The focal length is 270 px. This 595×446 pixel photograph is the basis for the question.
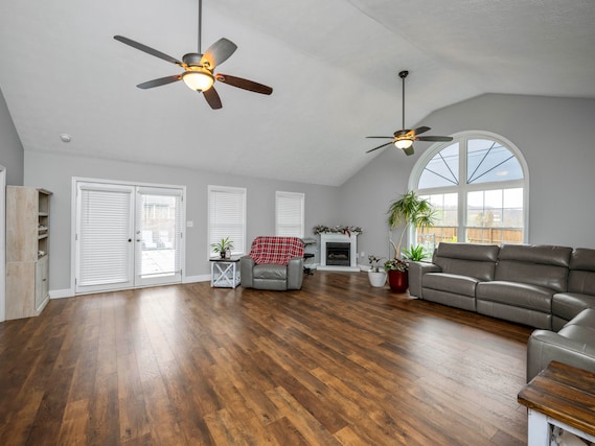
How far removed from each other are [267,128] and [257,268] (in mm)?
2602

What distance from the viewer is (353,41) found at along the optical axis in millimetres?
3312

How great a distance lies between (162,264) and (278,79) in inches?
158

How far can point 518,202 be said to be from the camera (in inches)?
188

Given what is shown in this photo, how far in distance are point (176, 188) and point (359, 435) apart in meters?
5.10

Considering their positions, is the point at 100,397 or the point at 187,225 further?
the point at 187,225

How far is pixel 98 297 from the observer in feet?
14.4

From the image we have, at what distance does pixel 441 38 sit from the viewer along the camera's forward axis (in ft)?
9.83

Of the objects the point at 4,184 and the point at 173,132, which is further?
the point at 173,132

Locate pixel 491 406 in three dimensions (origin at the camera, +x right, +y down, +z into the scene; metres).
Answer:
(1.37, 1.29, 1.92)

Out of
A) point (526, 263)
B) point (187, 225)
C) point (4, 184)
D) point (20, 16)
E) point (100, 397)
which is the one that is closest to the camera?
point (100, 397)

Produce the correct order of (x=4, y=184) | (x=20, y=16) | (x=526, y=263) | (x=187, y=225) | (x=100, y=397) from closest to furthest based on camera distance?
1. (x=100, y=397)
2. (x=20, y=16)
3. (x=4, y=184)
4. (x=526, y=263)
5. (x=187, y=225)

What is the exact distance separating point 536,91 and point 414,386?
15.5ft

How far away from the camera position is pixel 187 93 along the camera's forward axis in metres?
3.87

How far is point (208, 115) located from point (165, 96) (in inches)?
27.0

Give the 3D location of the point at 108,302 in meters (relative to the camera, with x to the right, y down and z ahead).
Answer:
(-2.96, 1.24, 4.14)

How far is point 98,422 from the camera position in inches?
67.0

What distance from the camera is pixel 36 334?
293 centimetres

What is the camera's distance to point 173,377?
2198 millimetres

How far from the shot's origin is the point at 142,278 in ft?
16.5

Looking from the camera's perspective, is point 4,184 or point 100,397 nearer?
point 100,397

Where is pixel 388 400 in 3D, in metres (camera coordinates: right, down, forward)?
(0.66, 1.29, 1.96)

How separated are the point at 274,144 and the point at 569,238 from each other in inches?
201
